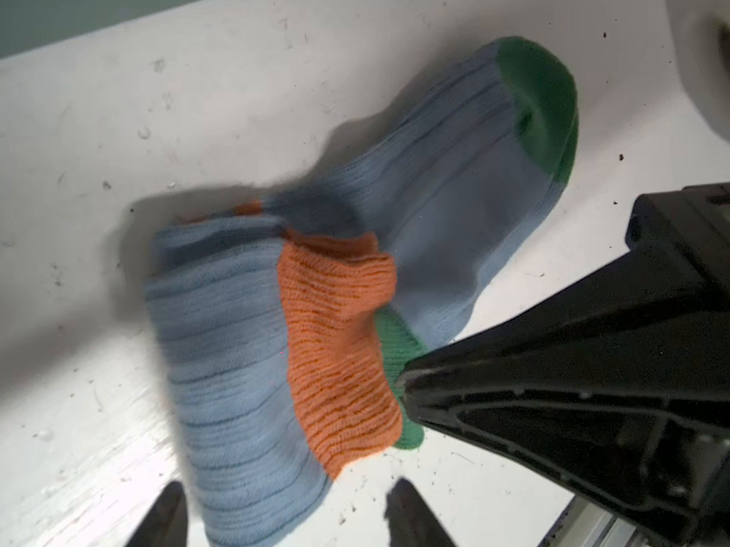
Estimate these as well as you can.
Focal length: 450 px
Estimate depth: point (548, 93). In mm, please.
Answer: 228 millimetres
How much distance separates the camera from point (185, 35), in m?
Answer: 0.13 metres
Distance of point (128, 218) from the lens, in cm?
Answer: 13 centimetres
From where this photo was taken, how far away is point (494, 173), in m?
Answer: 0.22 metres
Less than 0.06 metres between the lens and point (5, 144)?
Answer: nope
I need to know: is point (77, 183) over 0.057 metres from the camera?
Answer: yep
